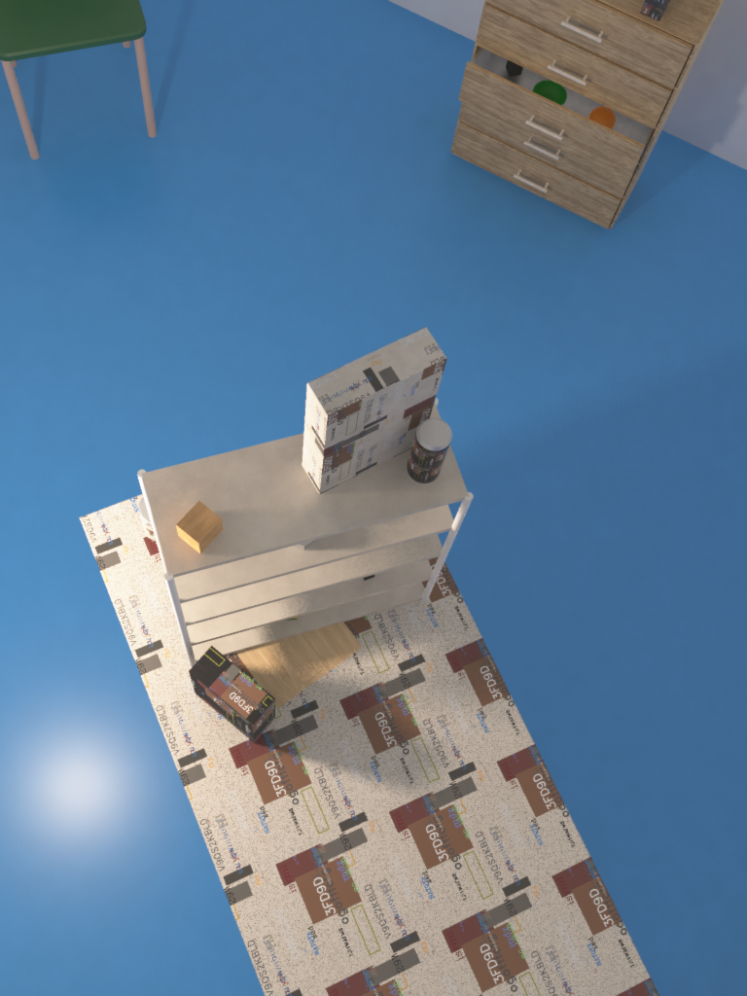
Please tell me whether the spot at (302, 562) or the box near (370, 409) is farther from the camera. Answer in a sentence. Of the spot at (302, 562) and the box near (370, 409), the more distant from the viewpoint is the spot at (302, 562).
how far is it the box near (370, 409) to the block near (199, 526)
Answer in a sentence. The box near (370, 409) and the block near (199, 526) are 1.1 feet apart.
Answer this for the image: the spot at (319, 620) closer to the camera than the block near (199, 526)? No.
The spot at (459, 564) is it farther from camera than the spot at (432, 383)? Yes.
checking depth order, the spot at (491, 28) or the can near (429, 450) nearer the camera? Answer in a sentence. Depth-wise, of the spot at (491, 28) and the can near (429, 450), the nearer is the can near (429, 450).
For this image, determine the depth of the spot at (436, 547). Use a full sentence. The distance between the camera and the spot at (436, 547) comes out to 6.7 feet.
